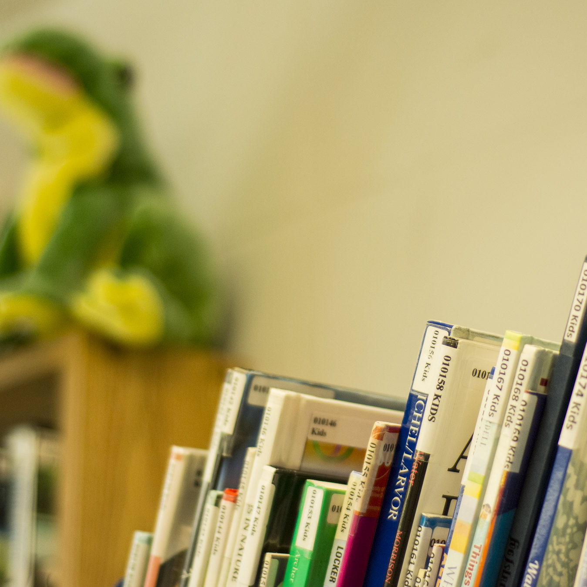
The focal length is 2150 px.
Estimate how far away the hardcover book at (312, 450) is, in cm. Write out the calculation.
Endpoints: (293, 391), (247, 586)
True size ≈ 9.0 cm
Apparent size = √((293 - 247)² + (586 - 391)²) = 200 px
Distance from the camera = focal length · true size / apparent size = 2150 · 9.0 / 200 = 96.8 cm
